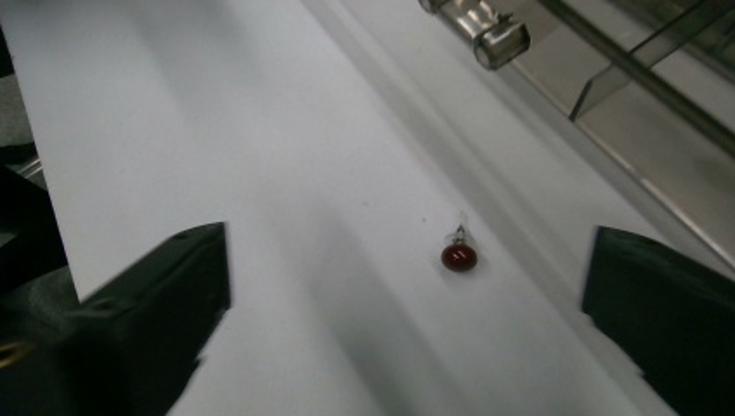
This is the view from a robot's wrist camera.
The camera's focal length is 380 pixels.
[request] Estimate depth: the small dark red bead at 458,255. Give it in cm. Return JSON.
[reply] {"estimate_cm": 11.9}
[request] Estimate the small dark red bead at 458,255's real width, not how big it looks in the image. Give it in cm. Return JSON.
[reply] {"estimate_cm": 1.0}
